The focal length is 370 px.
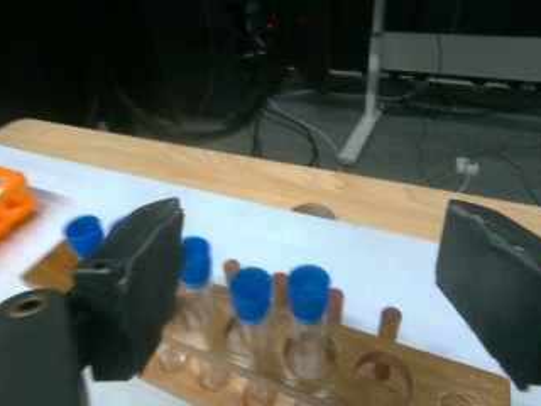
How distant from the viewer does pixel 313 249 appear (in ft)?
1.02

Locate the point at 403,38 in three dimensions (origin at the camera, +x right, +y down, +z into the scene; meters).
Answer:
(0.521, -0.648, 1.430)

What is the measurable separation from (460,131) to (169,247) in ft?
5.72

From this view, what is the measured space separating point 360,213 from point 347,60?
193.0 centimetres

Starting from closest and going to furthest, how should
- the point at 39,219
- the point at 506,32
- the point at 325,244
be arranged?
the point at 325,244
the point at 39,219
the point at 506,32

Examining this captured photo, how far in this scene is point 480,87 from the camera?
184.5 centimetres

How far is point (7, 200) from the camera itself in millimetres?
357

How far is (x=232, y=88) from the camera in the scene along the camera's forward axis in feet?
5.28

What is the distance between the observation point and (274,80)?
2.00 m

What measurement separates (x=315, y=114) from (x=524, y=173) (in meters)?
0.93

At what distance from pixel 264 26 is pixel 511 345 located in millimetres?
2083

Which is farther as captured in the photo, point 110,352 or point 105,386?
point 105,386

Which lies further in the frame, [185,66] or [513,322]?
[185,66]

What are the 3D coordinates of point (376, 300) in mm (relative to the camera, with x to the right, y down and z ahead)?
(78, 72, 270)

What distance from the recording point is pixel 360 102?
6.120 feet

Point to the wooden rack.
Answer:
(398,373)

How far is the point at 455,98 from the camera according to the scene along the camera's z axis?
177.9 cm

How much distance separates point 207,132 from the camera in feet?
5.67
